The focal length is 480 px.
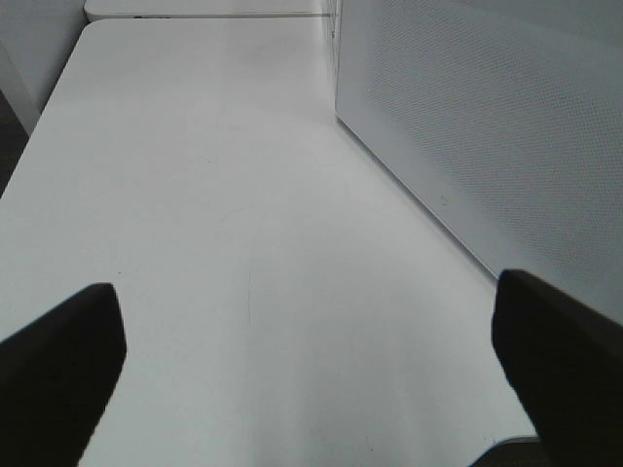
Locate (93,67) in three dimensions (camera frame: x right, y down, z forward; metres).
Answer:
(-0.275, -0.185, 0.619)

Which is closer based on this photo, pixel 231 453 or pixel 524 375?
pixel 524 375

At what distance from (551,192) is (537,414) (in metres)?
0.251

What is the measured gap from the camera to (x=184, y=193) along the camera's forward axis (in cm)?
47.7

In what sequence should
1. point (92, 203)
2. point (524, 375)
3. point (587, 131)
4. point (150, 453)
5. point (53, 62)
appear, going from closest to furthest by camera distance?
1. point (524, 375)
2. point (587, 131)
3. point (150, 453)
4. point (92, 203)
5. point (53, 62)

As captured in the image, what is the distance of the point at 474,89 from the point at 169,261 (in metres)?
0.285

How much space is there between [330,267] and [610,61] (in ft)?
0.824

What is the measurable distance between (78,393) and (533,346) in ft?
0.317

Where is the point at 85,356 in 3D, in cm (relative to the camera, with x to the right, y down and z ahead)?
(-4.7, 3.0, 10.1)

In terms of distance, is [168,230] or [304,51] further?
[304,51]

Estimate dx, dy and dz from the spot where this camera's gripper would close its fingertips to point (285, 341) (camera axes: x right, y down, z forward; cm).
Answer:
(-1.9, 6.9, 25.3)

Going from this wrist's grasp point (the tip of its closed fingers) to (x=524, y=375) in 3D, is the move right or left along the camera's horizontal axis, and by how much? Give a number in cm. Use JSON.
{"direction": "right", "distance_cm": 4.9}

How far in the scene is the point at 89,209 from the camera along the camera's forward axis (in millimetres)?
463

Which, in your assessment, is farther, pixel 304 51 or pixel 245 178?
pixel 304 51

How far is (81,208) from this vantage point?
46.4 centimetres

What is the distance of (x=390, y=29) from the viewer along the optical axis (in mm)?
408

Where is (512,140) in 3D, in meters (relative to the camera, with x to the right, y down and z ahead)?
(0.141, -0.050, 0.336)

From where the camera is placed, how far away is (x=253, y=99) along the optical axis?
0.576 meters

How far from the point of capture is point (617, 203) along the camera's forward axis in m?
0.284

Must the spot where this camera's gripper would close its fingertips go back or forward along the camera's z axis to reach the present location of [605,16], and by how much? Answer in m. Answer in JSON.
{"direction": "forward", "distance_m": 0.129}

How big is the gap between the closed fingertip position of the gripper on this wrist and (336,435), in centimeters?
24.2

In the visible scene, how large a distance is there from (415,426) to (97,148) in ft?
1.360

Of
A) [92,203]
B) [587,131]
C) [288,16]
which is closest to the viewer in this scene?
[587,131]

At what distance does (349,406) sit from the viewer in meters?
0.343

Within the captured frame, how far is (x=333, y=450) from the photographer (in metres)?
0.324

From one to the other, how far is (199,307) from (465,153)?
0.248m

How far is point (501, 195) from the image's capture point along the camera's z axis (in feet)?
1.200
